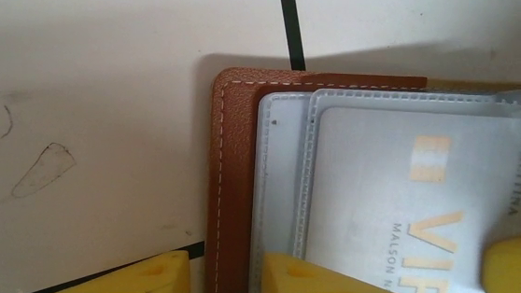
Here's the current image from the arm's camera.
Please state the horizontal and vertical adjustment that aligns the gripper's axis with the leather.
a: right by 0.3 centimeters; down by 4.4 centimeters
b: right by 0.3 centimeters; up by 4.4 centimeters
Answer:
b: right by 0.3 centimeters; up by 4.4 centimeters
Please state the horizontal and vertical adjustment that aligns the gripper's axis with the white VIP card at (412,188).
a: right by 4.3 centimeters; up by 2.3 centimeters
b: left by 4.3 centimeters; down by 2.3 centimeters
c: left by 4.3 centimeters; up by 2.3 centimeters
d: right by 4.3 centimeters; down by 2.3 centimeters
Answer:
a: right by 4.3 centimeters; up by 2.3 centimeters
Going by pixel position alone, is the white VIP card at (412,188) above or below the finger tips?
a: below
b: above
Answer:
b: above
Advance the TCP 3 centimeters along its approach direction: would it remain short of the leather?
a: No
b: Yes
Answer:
a: No
